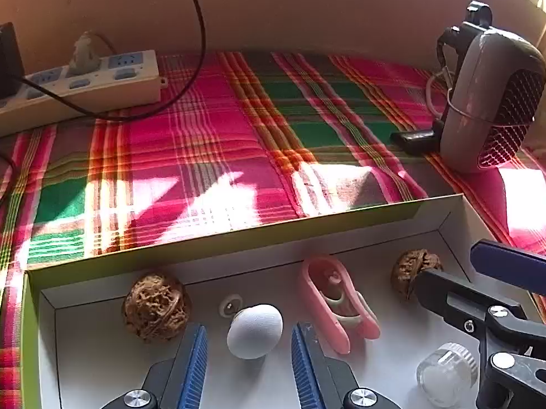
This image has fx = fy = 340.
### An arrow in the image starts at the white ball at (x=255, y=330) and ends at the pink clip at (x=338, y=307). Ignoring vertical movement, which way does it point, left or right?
right

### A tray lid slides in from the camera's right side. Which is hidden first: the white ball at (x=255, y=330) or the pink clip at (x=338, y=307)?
the pink clip

